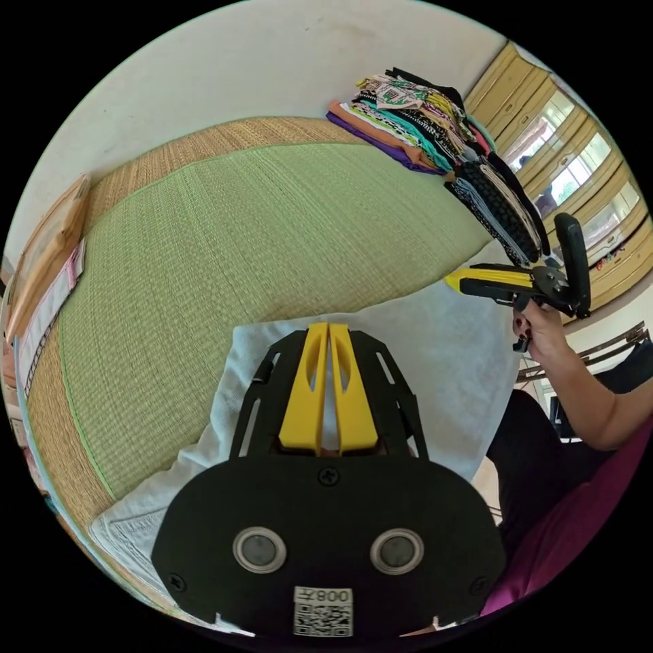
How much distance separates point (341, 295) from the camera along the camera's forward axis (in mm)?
292

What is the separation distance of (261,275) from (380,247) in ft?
0.77

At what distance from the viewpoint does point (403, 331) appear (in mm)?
280

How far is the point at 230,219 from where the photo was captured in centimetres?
28.0

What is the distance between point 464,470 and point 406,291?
0.34 metres

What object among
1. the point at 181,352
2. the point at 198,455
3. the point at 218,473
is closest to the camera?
the point at 218,473

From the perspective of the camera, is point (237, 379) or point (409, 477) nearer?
point (409, 477)

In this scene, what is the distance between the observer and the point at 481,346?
0.31 metres

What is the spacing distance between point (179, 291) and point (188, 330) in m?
0.07

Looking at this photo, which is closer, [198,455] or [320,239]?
[198,455]

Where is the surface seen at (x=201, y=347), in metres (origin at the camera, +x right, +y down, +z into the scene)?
(-0.167, 0.020, 0.216)

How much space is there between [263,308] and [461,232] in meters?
0.65

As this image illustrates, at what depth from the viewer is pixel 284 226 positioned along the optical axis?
305 millimetres

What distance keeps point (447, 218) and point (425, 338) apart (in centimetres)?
50.9

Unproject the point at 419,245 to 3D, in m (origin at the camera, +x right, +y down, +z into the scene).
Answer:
(0.208, -0.201, 0.388)

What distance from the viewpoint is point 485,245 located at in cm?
53.0

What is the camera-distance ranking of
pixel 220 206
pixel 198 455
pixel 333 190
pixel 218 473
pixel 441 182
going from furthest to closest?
1. pixel 441 182
2. pixel 333 190
3. pixel 220 206
4. pixel 198 455
5. pixel 218 473

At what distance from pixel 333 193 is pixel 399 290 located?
0.895ft

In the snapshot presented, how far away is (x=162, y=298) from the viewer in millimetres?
215

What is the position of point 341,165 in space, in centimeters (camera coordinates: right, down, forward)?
(3.3, -48.7, 42.9)

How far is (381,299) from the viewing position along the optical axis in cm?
31.1

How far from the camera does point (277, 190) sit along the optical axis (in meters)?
0.33

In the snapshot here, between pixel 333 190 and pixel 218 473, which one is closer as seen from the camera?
pixel 218 473
